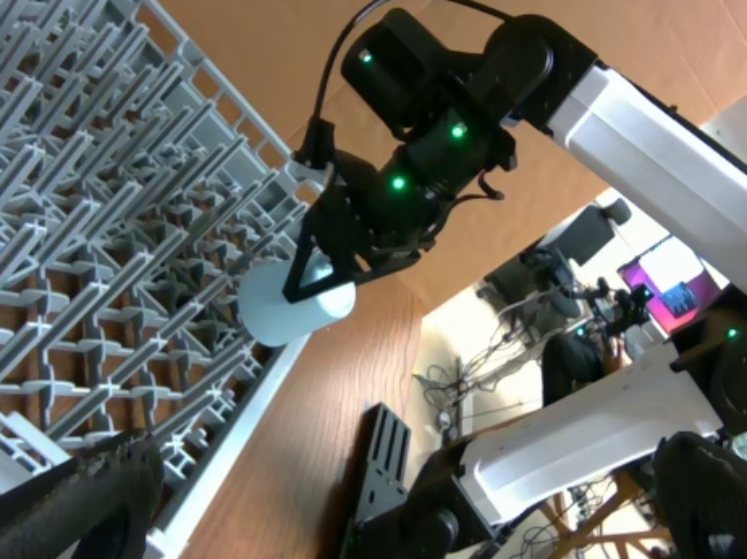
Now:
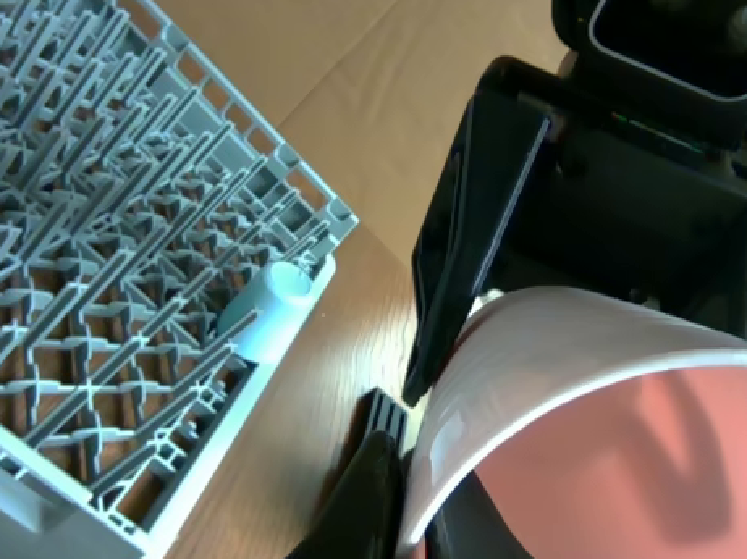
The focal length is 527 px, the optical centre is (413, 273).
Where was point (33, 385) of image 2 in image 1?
[48, 386]
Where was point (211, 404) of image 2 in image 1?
[219, 413]
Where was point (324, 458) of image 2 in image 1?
[329, 471]
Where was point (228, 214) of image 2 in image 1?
[238, 226]
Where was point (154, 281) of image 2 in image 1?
[165, 289]
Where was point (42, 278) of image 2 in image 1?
[58, 281]
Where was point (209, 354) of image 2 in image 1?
[221, 361]
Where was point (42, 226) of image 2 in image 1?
[61, 230]
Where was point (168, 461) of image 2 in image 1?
[178, 468]
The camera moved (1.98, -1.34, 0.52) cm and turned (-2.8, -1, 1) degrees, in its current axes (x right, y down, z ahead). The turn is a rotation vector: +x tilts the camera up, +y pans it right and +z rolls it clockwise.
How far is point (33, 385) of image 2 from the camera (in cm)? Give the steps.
Match in image 1: (48, 386)
Lens distortion: small
Without the rotation = (48, 386) rotated by (2.8, 1, -1) degrees = (67, 364)
Disparity in x = 67 - 33 = 34 px
Pixels from centre = 67 - 413 = -346 px
Depth = (focal length × move right - pixels from centre × move ahead) / disparity = (527 × 1.98 - (-346) × 0.52) / 34 = (1043.46 - (-179.92)) / 34 = 1223.38 / 34 = 36.0 cm
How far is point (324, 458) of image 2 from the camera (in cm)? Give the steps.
Match in image 1: (329, 471)
Lens distortion: small
Without the rotation = (329, 471) rotated by (2.8, 1, -1) degrees = (343, 443)
Disparity in x = 343 - 324 = 19 px
Pixels from centre = 343 - 413 = -70 px
Depth = (focal length × move right - pixels from centre × move ahead) / disparity = (527 × 1.98 - (-70) × 0.52) / 19 = (1043.46 - (-36.4)) / 19 = 1079.86 / 19 = 56.8 cm
